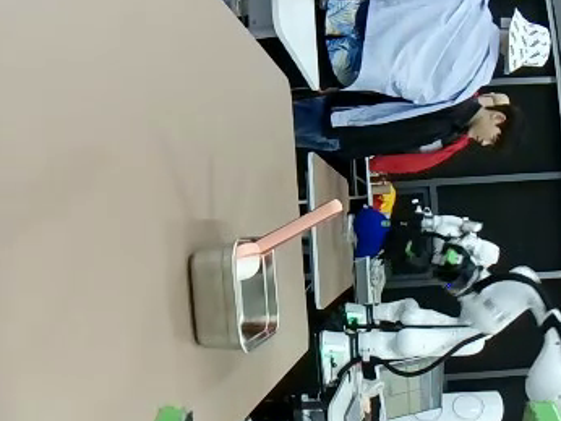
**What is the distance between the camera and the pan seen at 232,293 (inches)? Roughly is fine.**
24 in.

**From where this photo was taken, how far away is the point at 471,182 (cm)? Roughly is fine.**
472 cm.

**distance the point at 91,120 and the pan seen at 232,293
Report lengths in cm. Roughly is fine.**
24 cm.

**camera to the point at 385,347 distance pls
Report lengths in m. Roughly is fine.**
2.12 m.

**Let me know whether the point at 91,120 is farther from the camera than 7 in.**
Yes.

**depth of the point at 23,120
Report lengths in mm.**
366 mm.

